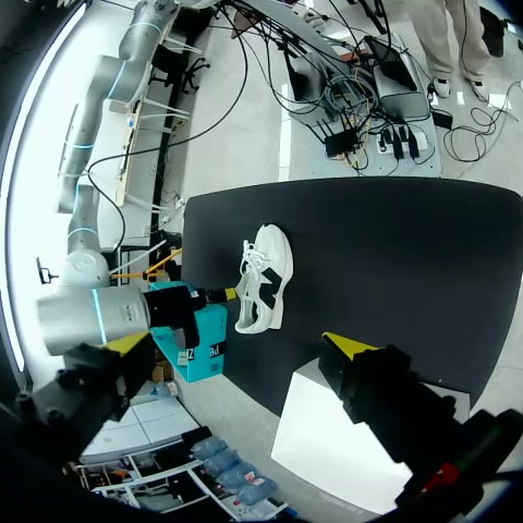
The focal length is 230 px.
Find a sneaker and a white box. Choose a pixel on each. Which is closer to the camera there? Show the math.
Sneaker: at (263, 279), depth: about 54.8 cm
White box: at (339, 440), depth: about 29.1 cm
Compare the depths: 29.1 < 54.8
Closer to the camera: white box
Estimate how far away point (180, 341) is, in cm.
38.3
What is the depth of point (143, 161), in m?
3.291
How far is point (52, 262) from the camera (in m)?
2.571
